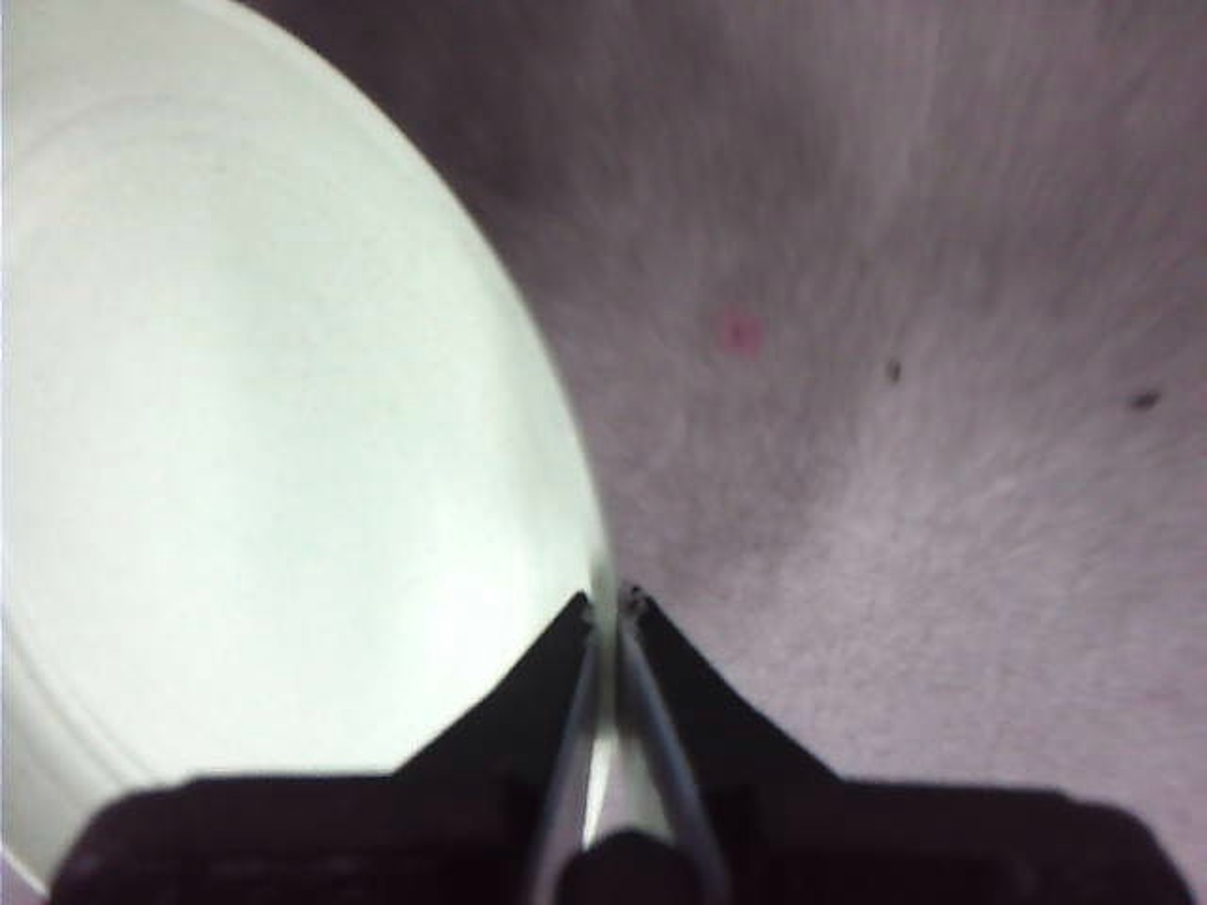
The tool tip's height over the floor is 8.5 cm.
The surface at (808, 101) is 0.0 cm above the floor.
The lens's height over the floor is 20.9 cm.
